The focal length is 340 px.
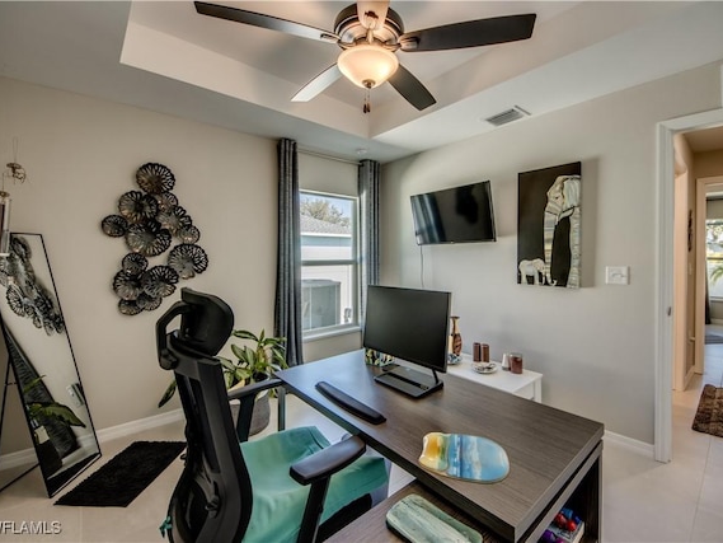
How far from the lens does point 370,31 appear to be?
5.10 ft

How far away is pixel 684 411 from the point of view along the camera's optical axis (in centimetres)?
279

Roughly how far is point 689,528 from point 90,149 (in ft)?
13.9

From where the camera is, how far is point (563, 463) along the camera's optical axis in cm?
102

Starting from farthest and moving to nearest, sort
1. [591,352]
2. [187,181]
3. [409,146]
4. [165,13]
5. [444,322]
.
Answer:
[409,146] > [187,181] > [591,352] > [165,13] > [444,322]

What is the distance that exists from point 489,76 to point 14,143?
10.3 feet

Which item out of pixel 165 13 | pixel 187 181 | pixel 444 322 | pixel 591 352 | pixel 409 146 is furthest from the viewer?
pixel 409 146

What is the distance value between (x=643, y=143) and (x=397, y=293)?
202 centimetres

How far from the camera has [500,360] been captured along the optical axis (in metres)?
3.07

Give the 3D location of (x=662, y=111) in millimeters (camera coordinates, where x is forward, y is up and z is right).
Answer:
(2127, 1039, 1960)

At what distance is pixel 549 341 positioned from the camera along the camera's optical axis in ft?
8.93

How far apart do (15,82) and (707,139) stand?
5.52 meters

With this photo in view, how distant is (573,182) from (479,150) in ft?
3.20

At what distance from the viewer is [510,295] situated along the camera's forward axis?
9.86 ft

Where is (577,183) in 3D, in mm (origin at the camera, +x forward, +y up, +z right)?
(2483, 654, 1620)

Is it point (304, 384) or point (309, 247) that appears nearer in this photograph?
point (304, 384)

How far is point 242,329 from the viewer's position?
332 cm

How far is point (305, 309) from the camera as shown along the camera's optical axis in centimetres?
391

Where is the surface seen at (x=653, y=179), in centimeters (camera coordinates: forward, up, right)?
(217, 60, 194)

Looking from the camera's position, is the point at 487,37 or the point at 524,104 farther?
the point at 524,104

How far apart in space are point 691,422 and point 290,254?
3.69 meters

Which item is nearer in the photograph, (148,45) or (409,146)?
(148,45)

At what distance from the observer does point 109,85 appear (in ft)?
7.85
